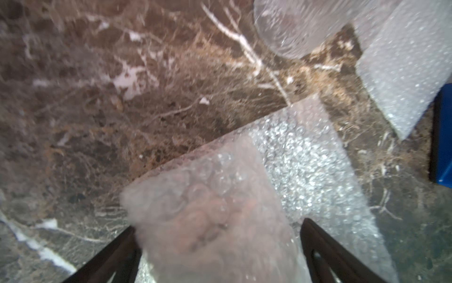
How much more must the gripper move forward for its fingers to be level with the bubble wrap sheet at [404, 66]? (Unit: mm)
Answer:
179
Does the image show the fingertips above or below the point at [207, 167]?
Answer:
below
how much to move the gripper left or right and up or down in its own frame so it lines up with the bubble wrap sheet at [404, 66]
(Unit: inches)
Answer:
10.1 right, 2.8 up
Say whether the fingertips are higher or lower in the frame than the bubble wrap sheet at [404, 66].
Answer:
lower
